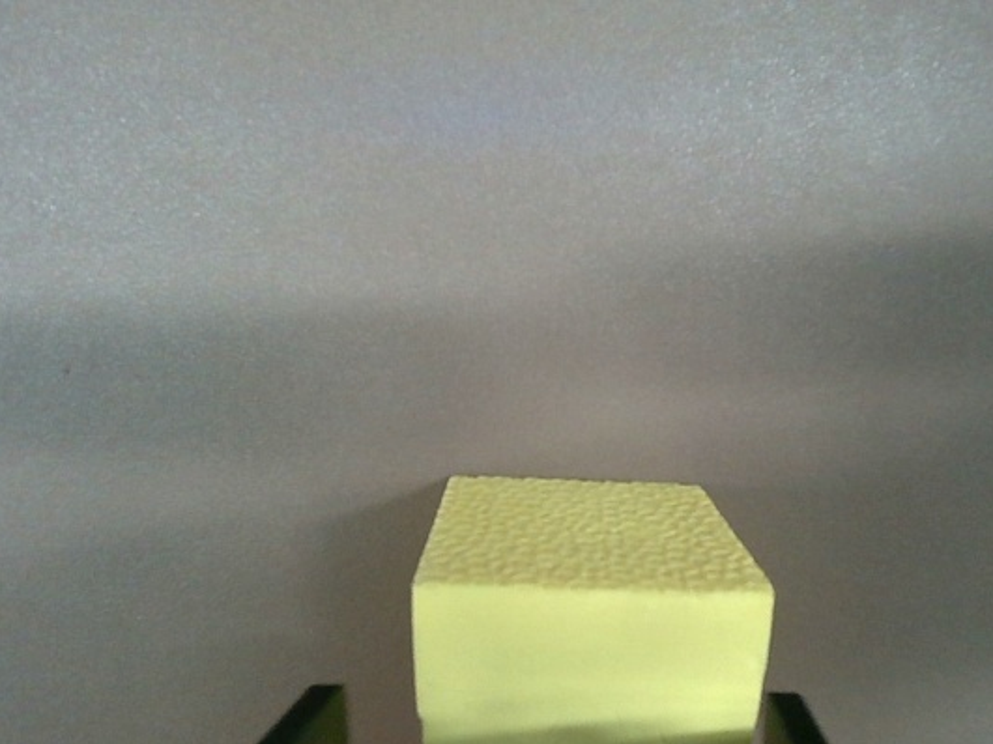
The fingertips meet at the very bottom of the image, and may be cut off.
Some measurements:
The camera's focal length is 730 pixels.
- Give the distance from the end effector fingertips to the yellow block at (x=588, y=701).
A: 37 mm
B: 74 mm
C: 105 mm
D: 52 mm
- D
